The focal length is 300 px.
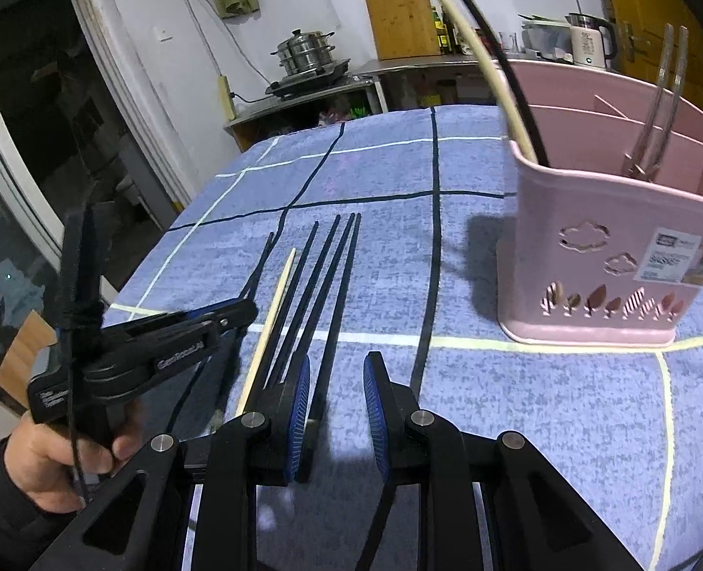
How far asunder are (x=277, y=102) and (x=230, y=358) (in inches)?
50.94

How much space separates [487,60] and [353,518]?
209 millimetres

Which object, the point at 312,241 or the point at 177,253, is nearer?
the point at 312,241

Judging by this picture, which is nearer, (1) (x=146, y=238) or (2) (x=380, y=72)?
(2) (x=380, y=72)

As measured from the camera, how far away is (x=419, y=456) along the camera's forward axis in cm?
6.7

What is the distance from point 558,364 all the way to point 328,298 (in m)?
0.16

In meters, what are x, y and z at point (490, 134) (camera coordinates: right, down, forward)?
(0.195, -0.208, 0.348)

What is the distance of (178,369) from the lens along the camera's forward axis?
134 mm

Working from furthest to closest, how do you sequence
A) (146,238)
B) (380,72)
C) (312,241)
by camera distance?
(146,238), (380,72), (312,241)

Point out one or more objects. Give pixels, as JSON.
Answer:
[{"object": "pink basket", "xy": [600, 232]}]

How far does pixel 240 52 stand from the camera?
1167 mm

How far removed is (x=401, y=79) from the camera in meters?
1.15

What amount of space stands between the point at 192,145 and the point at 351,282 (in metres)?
1.23

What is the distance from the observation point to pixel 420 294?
0.20 meters

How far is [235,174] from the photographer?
19.20 inches

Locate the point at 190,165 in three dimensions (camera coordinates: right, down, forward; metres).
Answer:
(-0.689, -0.522, 1.092)

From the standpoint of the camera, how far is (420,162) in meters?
0.33

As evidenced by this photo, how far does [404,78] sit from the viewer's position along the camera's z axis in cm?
115.1
